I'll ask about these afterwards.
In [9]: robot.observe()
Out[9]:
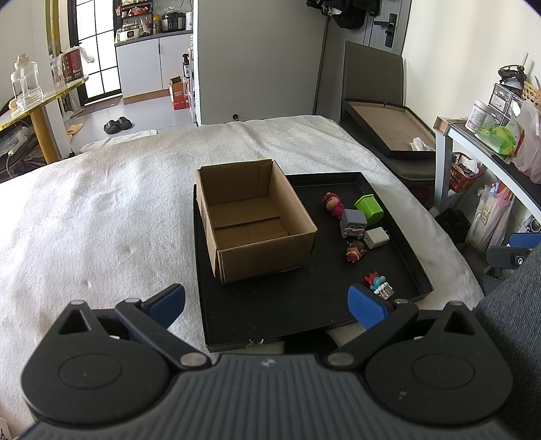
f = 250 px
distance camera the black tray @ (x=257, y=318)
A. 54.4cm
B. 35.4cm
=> B
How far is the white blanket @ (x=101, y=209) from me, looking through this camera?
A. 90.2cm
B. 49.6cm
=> B
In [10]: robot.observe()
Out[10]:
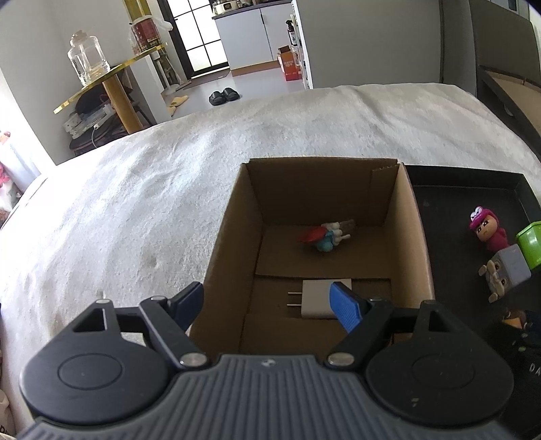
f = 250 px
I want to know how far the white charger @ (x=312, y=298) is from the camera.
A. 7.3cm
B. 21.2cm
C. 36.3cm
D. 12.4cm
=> B
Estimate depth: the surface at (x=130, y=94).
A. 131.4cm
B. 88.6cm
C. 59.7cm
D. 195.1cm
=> A
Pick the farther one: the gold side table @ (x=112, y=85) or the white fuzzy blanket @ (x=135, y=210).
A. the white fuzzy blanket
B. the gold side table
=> B
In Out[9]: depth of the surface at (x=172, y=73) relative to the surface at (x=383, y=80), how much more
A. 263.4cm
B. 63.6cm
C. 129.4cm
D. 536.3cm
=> C
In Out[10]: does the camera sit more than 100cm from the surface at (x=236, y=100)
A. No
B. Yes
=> B
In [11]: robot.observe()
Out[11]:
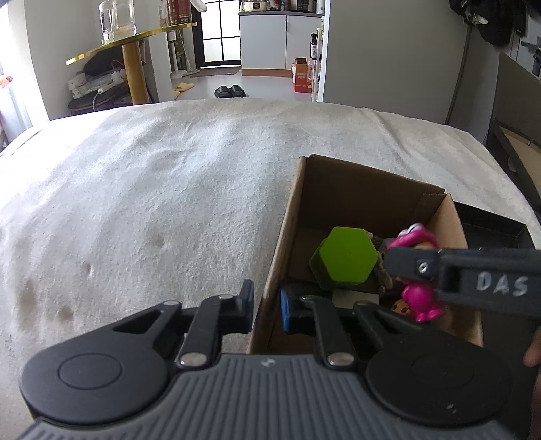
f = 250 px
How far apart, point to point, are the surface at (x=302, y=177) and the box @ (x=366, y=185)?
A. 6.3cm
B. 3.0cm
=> A
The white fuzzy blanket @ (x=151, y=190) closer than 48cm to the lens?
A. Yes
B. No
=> A
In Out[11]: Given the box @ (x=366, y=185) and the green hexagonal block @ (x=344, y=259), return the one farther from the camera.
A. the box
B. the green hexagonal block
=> A
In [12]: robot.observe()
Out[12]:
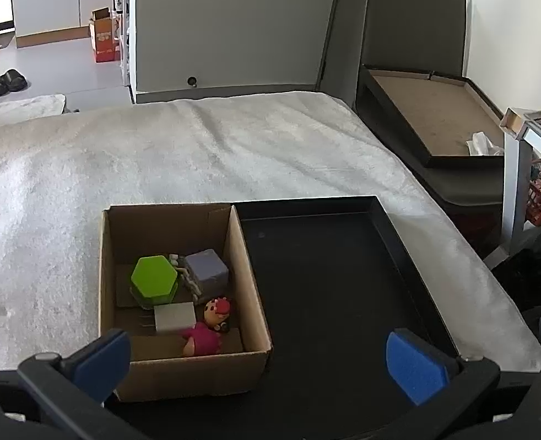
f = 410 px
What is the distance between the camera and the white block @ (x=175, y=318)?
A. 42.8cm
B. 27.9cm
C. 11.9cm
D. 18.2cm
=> A
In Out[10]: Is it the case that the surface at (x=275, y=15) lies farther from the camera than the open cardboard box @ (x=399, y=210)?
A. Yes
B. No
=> A
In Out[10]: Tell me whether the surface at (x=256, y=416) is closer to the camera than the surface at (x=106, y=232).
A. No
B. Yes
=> B
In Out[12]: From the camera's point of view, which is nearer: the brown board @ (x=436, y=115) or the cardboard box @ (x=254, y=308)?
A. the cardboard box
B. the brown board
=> A
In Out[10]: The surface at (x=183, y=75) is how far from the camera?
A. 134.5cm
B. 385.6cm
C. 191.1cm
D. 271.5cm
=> D
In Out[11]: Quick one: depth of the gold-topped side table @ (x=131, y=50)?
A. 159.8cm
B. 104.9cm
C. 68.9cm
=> C
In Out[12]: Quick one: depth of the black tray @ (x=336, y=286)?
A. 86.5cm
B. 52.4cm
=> B
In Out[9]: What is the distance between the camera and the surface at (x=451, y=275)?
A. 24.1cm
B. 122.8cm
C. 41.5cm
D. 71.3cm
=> C
